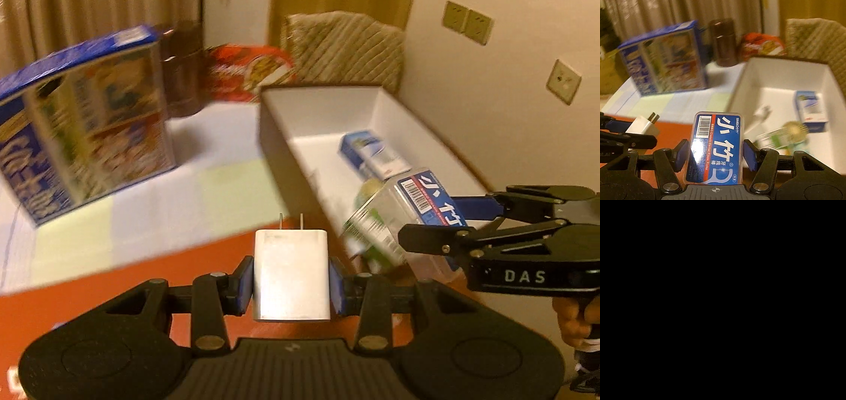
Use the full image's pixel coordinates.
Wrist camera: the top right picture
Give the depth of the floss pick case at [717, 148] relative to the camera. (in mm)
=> Depth: 125 millimeters.
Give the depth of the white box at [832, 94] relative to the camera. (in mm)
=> Depth: 321 millimeters.
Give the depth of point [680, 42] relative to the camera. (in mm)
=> Depth: 414 millimeters.
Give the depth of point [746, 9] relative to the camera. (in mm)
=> Depth: 1285 millimeters.
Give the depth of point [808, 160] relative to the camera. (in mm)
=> Depth: 75 millimeters.
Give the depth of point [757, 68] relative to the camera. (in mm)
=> Depth: 454 millimeters.
